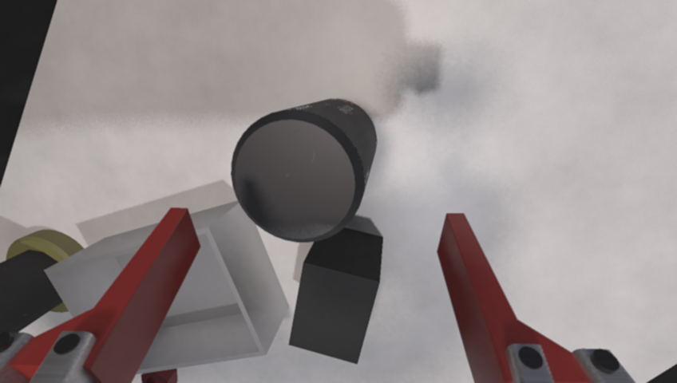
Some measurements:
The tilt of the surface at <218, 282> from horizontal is 0 deg.
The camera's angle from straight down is 20 deg.
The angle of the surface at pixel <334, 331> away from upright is 90 deg.
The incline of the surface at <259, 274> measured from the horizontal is 90 deg.
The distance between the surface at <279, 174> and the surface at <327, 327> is 14 centimeters.
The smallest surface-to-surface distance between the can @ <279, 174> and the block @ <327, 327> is 4 centimeters.
